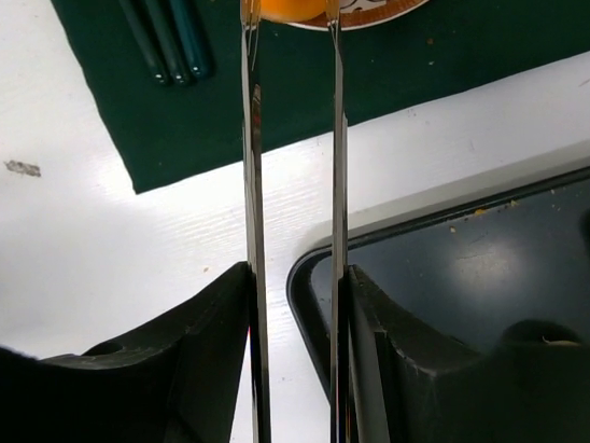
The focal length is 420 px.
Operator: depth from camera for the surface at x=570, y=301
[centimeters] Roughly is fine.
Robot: 33 cm
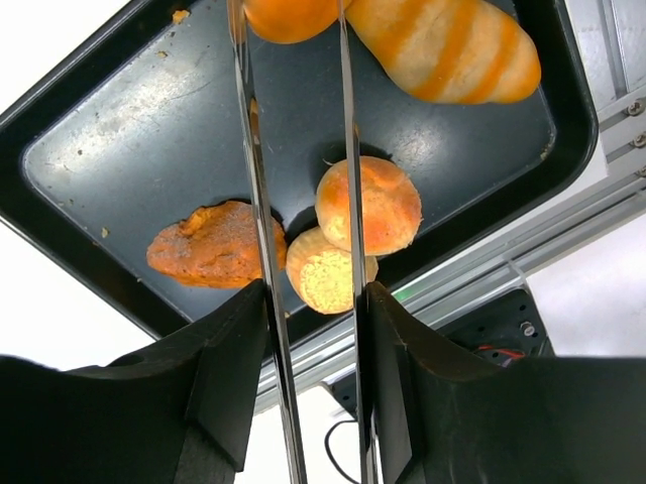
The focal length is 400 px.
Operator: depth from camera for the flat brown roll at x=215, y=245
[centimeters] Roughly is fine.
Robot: 26 cm
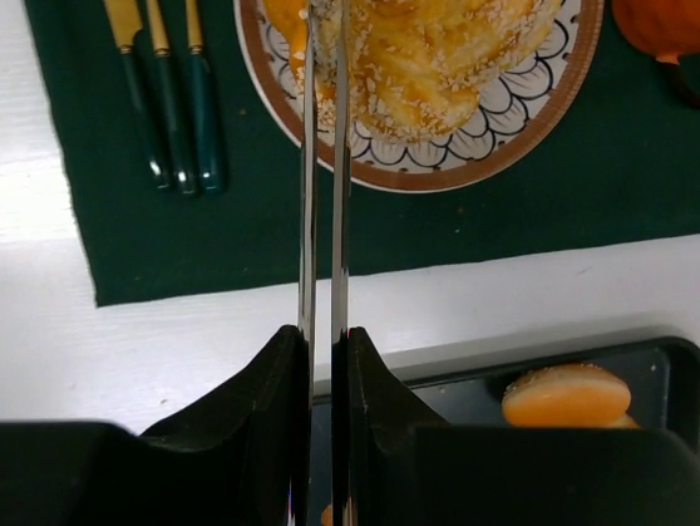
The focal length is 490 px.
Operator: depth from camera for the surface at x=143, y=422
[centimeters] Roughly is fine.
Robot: 35 cm
